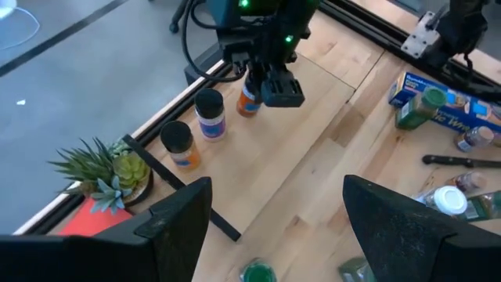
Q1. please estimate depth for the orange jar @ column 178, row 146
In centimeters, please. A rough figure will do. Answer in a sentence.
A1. The depth is 36 cm.

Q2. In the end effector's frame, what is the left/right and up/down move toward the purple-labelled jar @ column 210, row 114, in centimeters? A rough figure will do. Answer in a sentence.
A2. It's 8 cm to the left and 4 cm down.

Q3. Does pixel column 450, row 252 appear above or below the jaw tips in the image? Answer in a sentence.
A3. Pixel column 450, row 252 appears below the jaw tips in the image.

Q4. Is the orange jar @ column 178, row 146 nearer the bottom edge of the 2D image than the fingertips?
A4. No.

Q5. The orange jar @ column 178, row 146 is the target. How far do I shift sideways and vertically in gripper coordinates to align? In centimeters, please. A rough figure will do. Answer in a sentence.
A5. In gripper coordinates, pointing the fingers straight at the orange jar @ column 178, row 146 calls for a shift of 12 cm to the left and 7 cm down.

